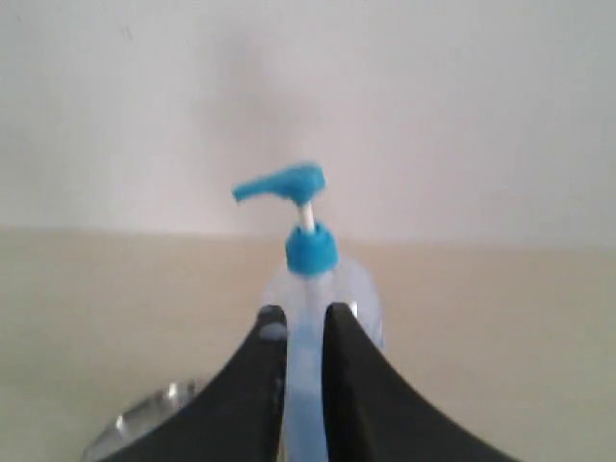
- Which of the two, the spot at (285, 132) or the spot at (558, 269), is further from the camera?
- the spot at (285, 132)
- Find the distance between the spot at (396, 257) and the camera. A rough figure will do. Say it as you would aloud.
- sixty-nine centimetres
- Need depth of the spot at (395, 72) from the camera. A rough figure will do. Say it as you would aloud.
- sixty-two centimetres
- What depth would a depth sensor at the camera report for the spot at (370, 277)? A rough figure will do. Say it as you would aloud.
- sixty-six centimetres
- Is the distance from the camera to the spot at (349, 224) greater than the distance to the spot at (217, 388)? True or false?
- true
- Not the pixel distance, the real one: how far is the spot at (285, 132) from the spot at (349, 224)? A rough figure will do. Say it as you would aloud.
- eighteen centimetres
